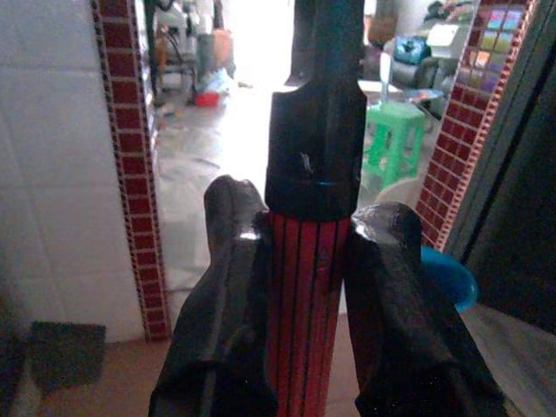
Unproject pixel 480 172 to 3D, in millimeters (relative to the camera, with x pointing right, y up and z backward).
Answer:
(574, 102, -1014)

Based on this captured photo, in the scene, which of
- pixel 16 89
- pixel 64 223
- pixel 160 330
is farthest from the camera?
pixel 160 330

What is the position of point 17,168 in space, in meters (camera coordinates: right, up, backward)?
(-0.509, 0.079, -0.707)

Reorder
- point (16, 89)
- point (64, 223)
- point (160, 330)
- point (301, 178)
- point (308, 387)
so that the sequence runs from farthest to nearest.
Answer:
1. point (160, 330)
2. point (64, 223)
3. point (16, 89)
4. point (308, 387)
5. point (301, 178)

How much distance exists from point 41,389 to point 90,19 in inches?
30.97

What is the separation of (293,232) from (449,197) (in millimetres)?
1105

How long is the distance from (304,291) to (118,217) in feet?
2.61

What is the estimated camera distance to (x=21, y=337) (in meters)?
0.84

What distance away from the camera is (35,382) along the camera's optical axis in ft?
2.69

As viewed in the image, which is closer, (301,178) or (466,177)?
(301,178)

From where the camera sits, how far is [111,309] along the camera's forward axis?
2.968 feet

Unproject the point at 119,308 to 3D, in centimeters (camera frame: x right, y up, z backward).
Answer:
(-39.7, -25.2, -90.9)

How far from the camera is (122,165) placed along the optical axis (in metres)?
0.74

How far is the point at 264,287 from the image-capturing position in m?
0.07

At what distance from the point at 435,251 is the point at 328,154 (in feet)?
3.45

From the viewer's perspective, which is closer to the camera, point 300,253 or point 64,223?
point 300,253

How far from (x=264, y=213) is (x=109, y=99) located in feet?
2.29

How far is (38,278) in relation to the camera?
836 mm

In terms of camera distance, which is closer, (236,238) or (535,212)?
(236,238)

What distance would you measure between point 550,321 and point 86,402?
1.29 meters

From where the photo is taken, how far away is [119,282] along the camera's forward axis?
0.86 meters

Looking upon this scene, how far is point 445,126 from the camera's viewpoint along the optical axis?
106.4 cm

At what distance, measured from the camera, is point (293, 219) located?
0.268 feet
